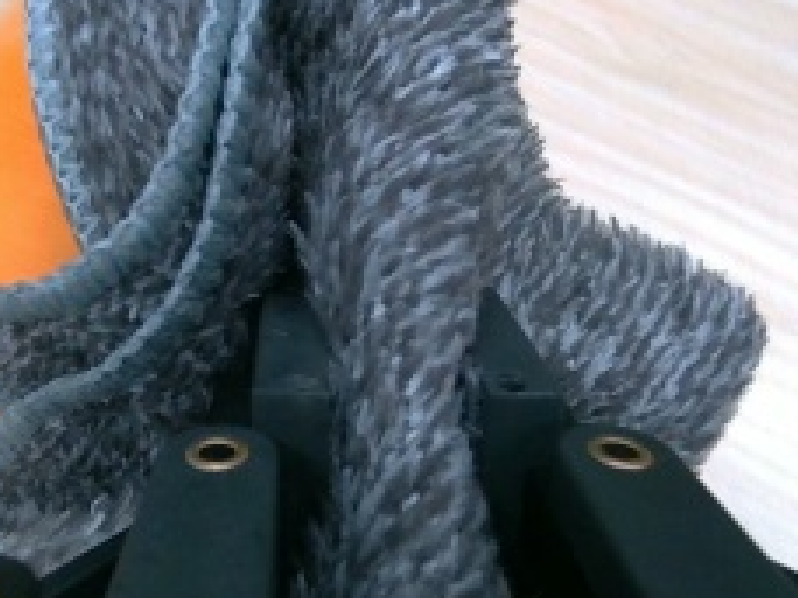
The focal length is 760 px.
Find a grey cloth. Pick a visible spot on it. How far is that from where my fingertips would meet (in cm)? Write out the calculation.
Where the fingertips would meet: pixel (366, 327), depth ≈ 11.2 cm
Grey cloth: pixel (285, 120), depth ≈ 8.9 cm
Ahead = object depth − fingertip depth = 8.9 − 11.2 = -2.3 cm
Right of the fingertips ≈ -1.1 cm
Down from the fingertips ≈ -2.5 cm
Straight-line distance = √(ahead² + right² + down²) = √((-2.3)² + (-1.1)² + (-2.5)²) = 3.6 cm
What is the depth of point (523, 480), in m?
0.075
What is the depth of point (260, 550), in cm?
5.8
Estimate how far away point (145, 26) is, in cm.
9.2
